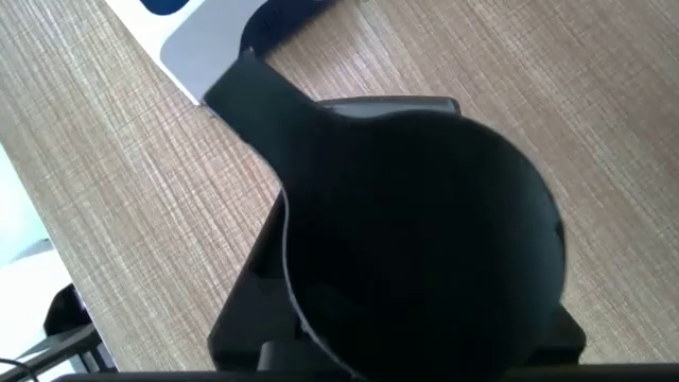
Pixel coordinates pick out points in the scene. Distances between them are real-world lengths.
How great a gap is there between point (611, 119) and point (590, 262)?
7.1 cm

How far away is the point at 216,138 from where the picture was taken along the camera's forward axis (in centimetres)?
18.0

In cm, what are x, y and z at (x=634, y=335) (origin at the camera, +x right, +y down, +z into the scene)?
(13.3, 6.5, 15.4)

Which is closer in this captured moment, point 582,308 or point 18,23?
point 582,308

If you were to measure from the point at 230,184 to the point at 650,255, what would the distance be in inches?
7.95

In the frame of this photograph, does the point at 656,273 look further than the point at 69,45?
No

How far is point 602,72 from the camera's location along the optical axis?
0.17m

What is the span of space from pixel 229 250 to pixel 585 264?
0.554 ft

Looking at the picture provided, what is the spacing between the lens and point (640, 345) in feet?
0.50

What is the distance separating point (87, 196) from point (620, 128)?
272 mm

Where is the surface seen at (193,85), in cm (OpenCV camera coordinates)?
(-6.6, -4.8, 15.7)

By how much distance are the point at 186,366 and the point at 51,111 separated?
0.16 m

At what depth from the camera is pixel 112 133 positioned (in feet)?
0.61

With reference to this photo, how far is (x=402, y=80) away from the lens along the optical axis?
17.7cm

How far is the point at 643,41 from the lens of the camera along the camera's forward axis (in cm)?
17.2

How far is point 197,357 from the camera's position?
0.17 metres

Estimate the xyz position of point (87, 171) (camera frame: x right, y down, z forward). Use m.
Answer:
(-0.134, -0.011, 0.184)

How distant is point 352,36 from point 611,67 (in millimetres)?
131

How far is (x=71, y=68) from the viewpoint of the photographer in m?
0.19

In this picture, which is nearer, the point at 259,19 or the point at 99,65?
the point at 259,19

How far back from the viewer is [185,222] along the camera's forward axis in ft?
0.58
